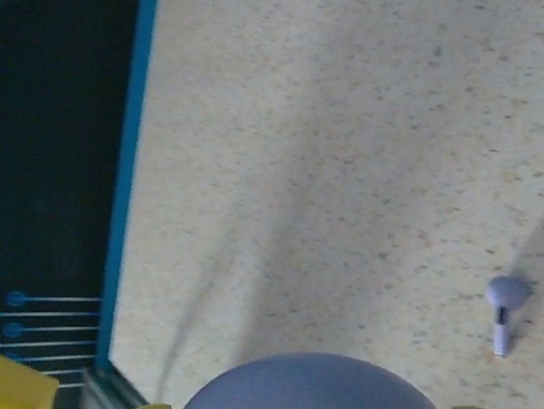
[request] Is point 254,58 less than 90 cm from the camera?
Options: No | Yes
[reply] Yes
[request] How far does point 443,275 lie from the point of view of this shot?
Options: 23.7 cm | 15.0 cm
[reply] 23.7 cm
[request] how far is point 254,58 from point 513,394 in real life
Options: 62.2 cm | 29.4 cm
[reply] 29.4 cm
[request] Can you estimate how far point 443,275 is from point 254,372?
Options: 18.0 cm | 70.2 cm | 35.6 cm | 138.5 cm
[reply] 18.0 cm
